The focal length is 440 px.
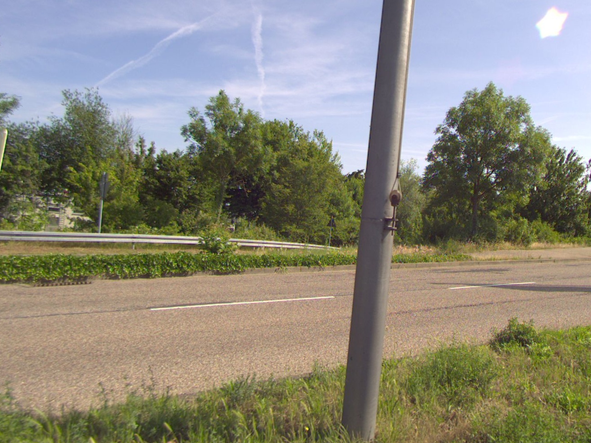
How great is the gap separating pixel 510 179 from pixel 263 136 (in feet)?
39.9

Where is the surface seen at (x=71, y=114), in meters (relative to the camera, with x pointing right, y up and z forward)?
(-16.43, 7.60, 34.30)

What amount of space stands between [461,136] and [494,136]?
2.37 m

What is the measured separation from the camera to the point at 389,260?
1306 centimetres

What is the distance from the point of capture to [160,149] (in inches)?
1088

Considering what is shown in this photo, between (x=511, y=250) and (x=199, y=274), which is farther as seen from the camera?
(x=511, y=250)

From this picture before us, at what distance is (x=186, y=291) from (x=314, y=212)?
26470mm

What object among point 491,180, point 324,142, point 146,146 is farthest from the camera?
point 324,142

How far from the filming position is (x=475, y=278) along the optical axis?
1063 cm

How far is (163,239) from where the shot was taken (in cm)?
1963

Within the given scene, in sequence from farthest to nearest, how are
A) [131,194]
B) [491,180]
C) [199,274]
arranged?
[131,194] → [491,180] → [199,274]

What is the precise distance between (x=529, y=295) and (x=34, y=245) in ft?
52.2

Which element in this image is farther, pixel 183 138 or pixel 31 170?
pixel 31 170

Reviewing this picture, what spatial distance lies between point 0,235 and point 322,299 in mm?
13379

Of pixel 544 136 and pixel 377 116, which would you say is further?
pixel 544 136

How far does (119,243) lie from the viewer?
1839 cm

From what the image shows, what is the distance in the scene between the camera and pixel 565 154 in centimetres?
2666

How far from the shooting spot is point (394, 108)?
224cm

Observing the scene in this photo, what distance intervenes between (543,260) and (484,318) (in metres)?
13.1

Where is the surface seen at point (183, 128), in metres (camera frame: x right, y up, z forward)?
(-5.37, 4.33, 22.02)

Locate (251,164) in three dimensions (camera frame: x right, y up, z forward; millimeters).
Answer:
(-2236, 2853, 23268)

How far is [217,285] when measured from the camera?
890 centimetres

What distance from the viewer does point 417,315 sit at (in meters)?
6.24
